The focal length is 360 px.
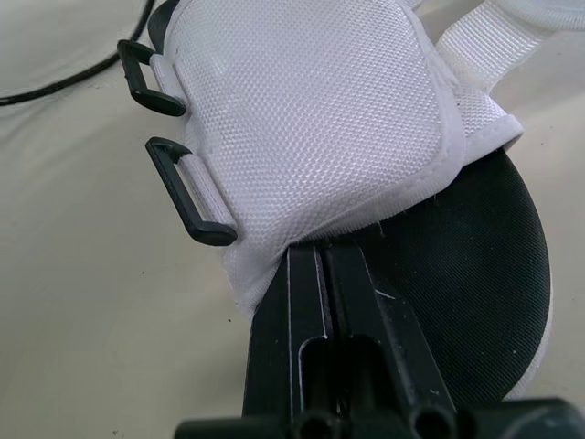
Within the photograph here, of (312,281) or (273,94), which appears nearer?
(312,281)

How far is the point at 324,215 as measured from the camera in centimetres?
8.5

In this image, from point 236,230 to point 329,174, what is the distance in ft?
0.09

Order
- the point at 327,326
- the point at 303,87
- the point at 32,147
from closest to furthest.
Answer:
the point at 327,326
the point at 303,87
the point at 32,147

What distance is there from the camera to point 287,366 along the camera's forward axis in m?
0.06

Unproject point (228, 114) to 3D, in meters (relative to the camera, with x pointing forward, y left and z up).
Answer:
(0.102, 0.019, 0.030)

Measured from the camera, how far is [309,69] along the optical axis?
0.10m

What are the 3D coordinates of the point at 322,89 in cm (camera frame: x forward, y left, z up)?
(9.6, -0.7, 3.5)

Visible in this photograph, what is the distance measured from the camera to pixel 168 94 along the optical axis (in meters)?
0.12

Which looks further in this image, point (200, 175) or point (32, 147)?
point (32, 147)

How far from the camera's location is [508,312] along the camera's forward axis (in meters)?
0.10

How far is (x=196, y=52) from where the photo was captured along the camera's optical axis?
0.11 metres

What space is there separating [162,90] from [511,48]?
11.7 centimetres

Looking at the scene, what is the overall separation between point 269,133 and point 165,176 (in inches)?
1.17

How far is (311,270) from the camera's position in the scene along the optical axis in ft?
0.24

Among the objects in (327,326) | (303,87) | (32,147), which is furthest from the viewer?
(32,147)

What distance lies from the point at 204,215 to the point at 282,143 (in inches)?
1.10

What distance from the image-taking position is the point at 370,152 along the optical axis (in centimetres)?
8.8

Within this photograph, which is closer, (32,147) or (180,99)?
(180,99)

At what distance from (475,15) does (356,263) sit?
10.7 centimetres

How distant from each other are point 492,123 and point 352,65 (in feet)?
0.15

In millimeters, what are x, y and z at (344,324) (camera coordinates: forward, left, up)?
(62, -9, -18)

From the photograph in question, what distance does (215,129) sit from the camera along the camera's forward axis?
104 millimetres
